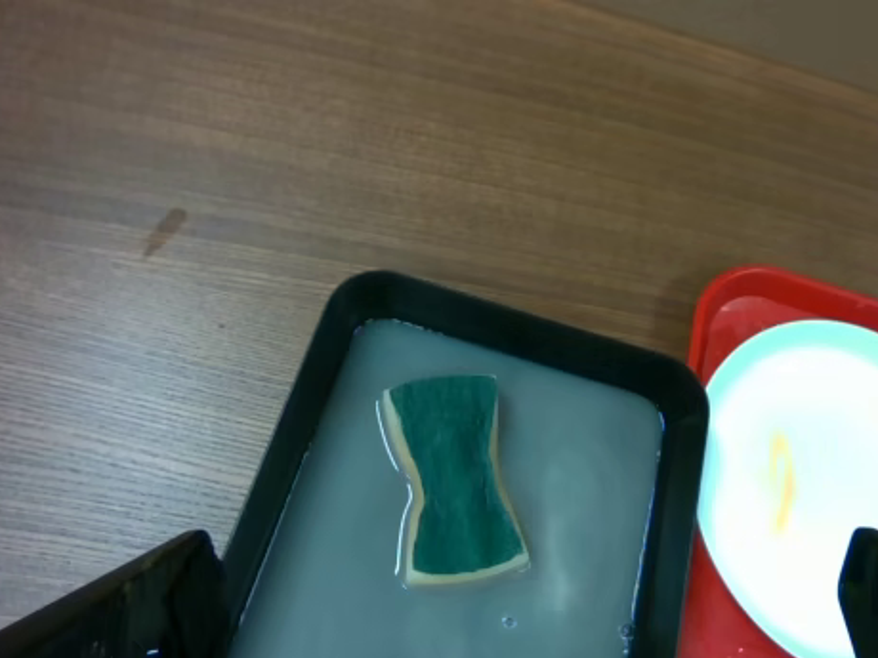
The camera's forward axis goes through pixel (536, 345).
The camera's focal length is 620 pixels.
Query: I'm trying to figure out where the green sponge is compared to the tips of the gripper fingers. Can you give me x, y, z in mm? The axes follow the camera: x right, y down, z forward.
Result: (-29, 51, 169)
